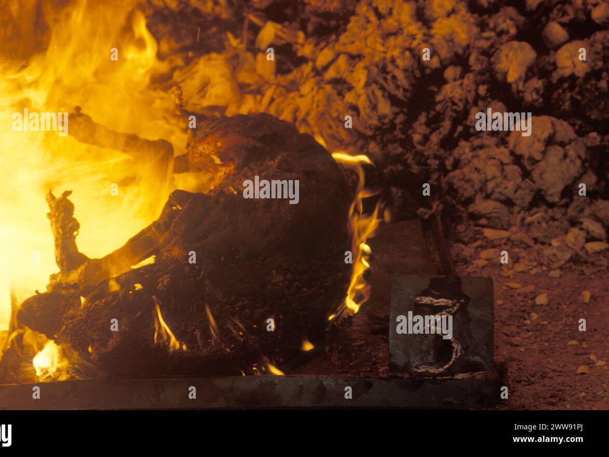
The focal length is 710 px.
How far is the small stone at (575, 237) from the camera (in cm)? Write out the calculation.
Endpoints: (575, 227), (575, 250)
Real span ≈ 16.0 cm
Span in pixels = 250 − 227 = 23 px
Depth = focal length × real span ÷ span in pixels = 710 × 16.0 ÷ 23 = 493.9 cm
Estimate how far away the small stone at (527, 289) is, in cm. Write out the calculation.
Endpoints: (516, 291), (535, 287)
Real span ≈ 12.6 cm
Span in pixels = √((535 − 516)² + (291 − 287)²) = 19 px
Depth = focal length × real span ÷ span in pixels = 710 × 12.6 ÷ 19 = 470.8 cm
